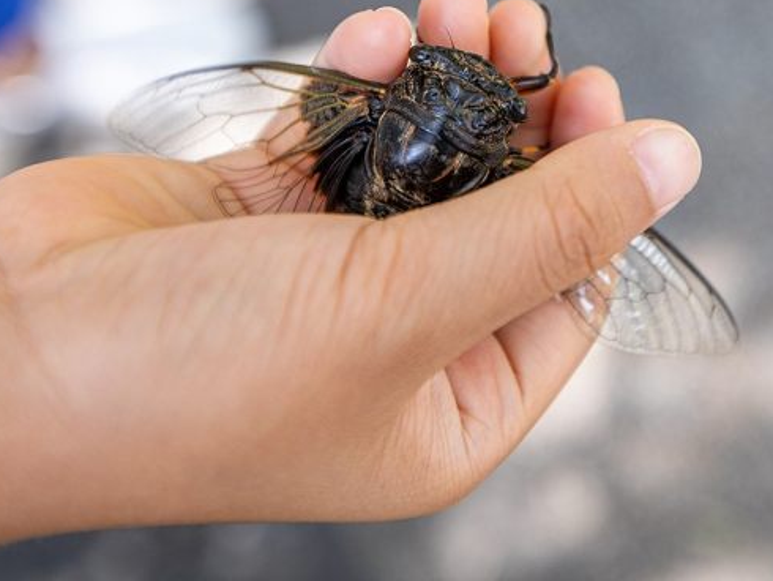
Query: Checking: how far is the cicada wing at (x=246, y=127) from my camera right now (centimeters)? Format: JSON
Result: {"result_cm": 21.8}
